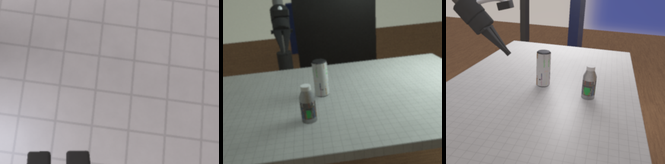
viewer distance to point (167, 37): 31cm
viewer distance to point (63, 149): 28cm
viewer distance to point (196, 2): 32cm
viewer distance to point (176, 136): 30cm
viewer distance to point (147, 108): 30cm
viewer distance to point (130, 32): 31cm
